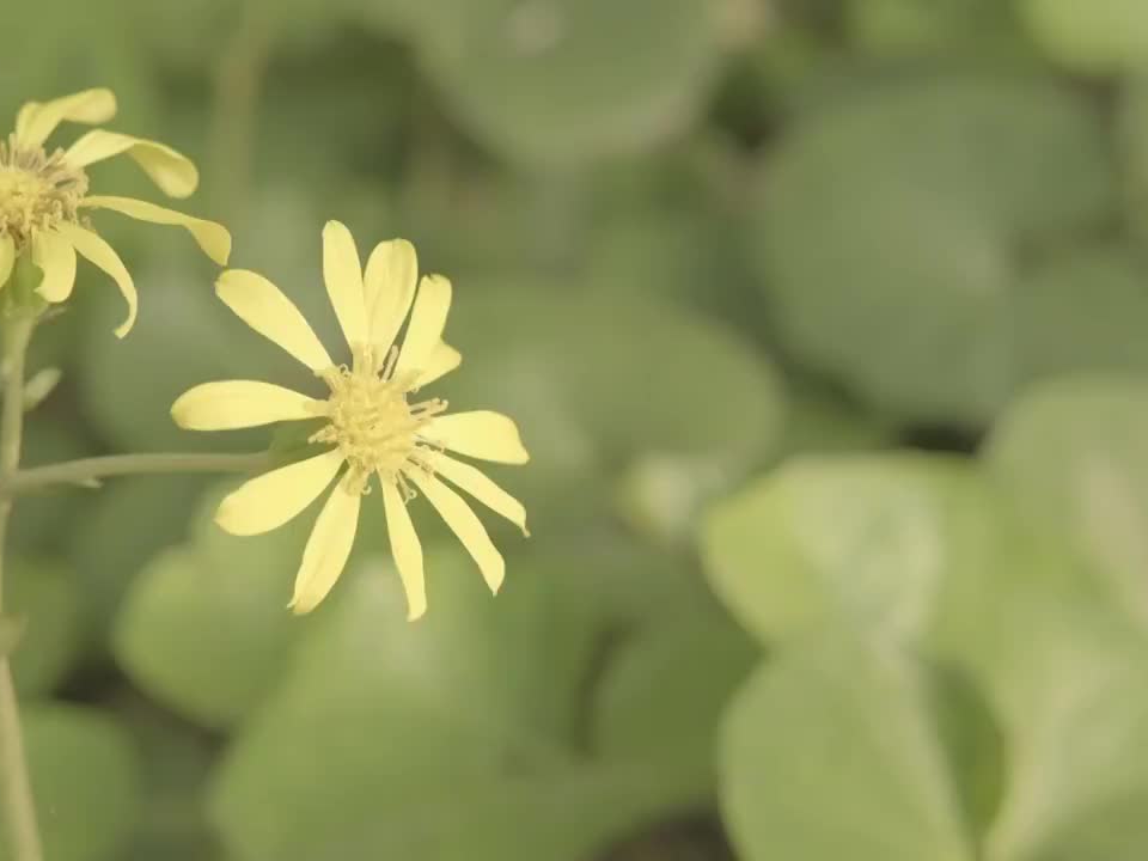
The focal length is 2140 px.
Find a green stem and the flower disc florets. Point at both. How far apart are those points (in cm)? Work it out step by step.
Green stem: pixel (130, 468), depth: about 26.5 cm
Flower disc florets: pixel (377, 420), depth: about 27.2 cm
Difference in the image plane: about 3.1 cm
Depth difference = 27.2 - 26.5 = 0.7 cm
Straight-line distance = sqrt(difference in the image plane^2 + depth difference^2) = sqrt(3.1^2 + 0.7^2) = 3.2 cm
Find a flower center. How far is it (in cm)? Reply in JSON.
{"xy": [12, 190], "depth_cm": 27.0}
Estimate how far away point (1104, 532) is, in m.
0.378
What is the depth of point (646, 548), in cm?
40.2
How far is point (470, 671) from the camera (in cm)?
36.6
